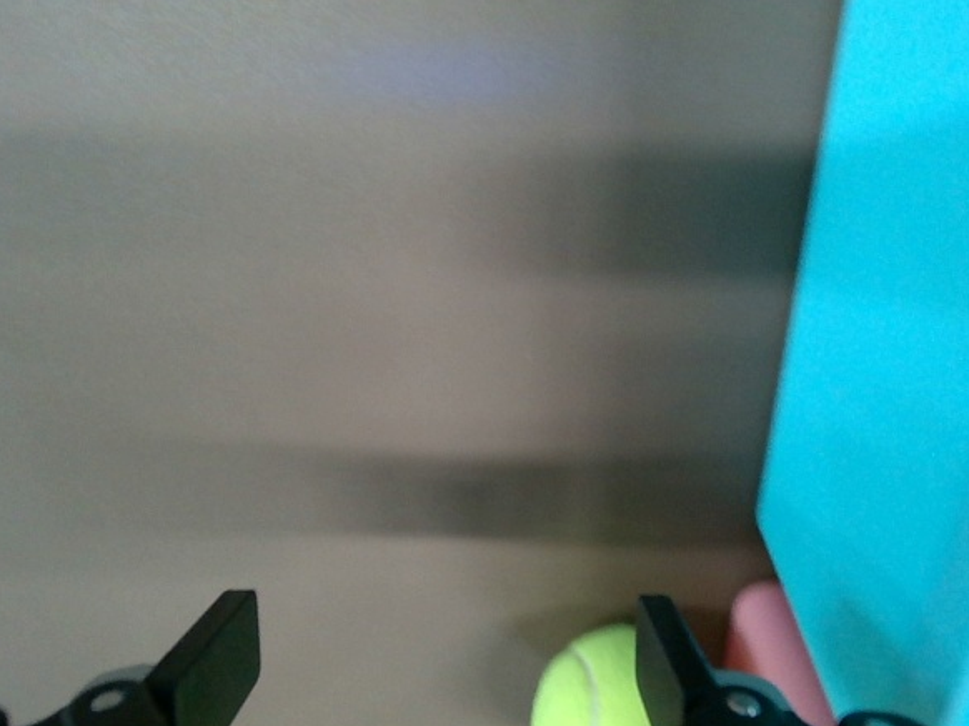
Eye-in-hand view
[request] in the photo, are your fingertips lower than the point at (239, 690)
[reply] no
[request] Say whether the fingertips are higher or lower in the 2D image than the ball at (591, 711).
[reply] higher
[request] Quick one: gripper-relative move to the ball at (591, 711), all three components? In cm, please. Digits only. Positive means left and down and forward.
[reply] [-4.0, 4.5, 2.3]
